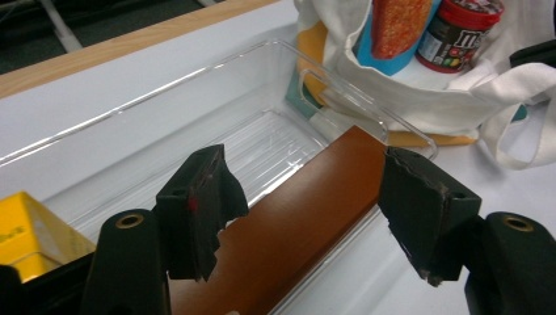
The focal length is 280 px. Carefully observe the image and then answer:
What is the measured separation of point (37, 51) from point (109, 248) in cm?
172.2

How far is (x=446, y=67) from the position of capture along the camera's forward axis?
34.3cm

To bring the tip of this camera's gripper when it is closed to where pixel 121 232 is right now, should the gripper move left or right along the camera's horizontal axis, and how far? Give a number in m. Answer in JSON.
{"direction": "left", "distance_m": 0.046}

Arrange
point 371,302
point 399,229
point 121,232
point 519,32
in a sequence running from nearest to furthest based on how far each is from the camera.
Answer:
point 121,232
point 399,229
point 371,302
point 519,32

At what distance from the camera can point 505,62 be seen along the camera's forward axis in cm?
32.6

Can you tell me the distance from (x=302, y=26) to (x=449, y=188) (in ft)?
0.940

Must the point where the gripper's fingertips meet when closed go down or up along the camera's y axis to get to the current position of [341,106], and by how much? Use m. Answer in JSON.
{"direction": "up", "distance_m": 0.052}

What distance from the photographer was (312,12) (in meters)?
0.299

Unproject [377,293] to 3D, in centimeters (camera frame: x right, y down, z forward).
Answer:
(7.0, 9.5, 19.7)

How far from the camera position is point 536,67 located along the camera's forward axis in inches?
7.66

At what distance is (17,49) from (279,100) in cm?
163.2

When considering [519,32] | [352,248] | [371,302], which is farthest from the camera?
[519,32]

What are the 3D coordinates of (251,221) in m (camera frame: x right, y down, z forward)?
(-0.014, 0.035, 0.158)

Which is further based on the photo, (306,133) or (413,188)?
(306,133)

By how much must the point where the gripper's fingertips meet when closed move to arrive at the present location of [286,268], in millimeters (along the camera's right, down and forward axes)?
(-6, 49, 30)

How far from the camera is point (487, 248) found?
0.062 metres

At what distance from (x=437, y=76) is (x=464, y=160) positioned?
0.128 meters

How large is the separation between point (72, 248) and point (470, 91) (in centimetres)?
25.9

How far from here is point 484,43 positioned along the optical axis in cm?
34.0

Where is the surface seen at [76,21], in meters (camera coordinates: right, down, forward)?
(-1.044, -0.707, 1.469)

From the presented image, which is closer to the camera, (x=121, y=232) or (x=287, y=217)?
(x=121, y=232)

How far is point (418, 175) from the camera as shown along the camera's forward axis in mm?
80

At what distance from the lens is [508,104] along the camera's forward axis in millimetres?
202

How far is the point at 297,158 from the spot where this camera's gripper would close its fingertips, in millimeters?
150

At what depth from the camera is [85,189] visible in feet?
0.758

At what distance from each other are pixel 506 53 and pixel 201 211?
15.75 inches

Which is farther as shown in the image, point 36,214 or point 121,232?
point 36,214
